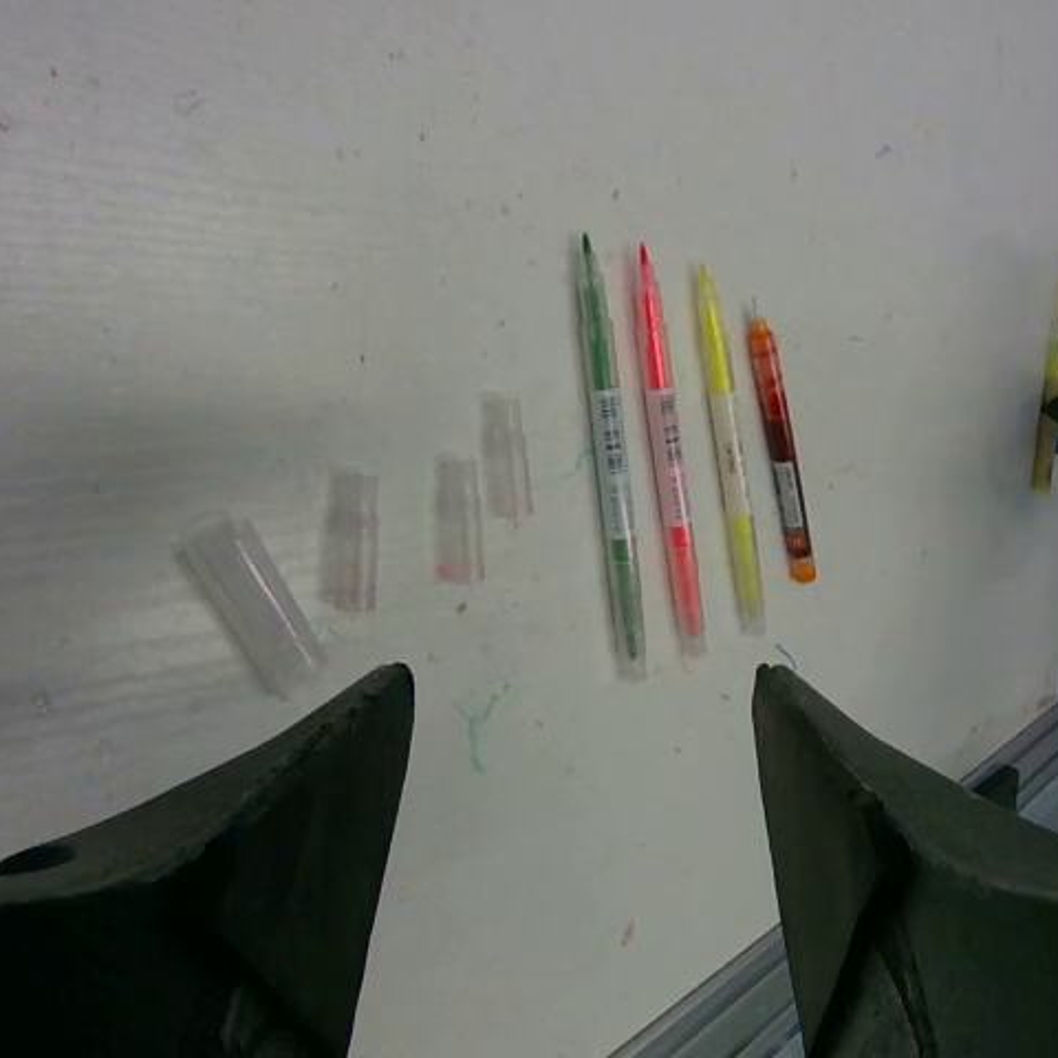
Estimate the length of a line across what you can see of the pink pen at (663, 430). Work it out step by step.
Actual span: about 14.6 cm
Edge pixels: (640, 248), (693, 654)
Span in pixels = sqrt((693 - 640)^2 + (654 - 248)^2) = 409 px
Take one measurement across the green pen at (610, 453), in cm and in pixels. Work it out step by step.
Actual span: about 14.6 cm
Edge pixels: (586, 236), (635, 677)
Span in pixels = sqrt((635 - 586)^2 + (677 - 236)^2) = 444 px
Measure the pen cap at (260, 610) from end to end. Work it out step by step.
Actual span: about 4.6 cm
Edge pixels: (201, 521), (305, 677)
Span in pixels = sqrt((305 - 201)^2 + (677 - 521)^2) = 187 px
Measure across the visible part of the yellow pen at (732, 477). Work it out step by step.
Actual span: about 14.5 cm
Edge pixels: (702, 268), (755, 632)
Span in pixels = sqrt((755 - 702)^2 + (632 - 268)^2) = 368 px
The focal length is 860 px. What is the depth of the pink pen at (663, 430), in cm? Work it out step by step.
Depth = focal length * actual span / span in pixels = 860 * 14.6 / 409 = 30.7 cm
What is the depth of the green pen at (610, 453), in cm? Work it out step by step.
Depth = focal length * actual span / span in pixels = 860 * 14.6 / 444 = 28.3 cm
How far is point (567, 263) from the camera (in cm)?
25.3
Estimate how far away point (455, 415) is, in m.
0.232
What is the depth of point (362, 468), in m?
0.213
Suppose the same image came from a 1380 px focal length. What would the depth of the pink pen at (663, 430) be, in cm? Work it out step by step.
Depth = focal length * actual span / span in pixels = 1380 * 14.6 / 409 = 49.3 cm
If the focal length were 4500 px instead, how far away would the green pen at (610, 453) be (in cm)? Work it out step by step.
Depth = focal length * actual span / span in pixels = 4500 * 14.6 / 444 = 148.0 cm
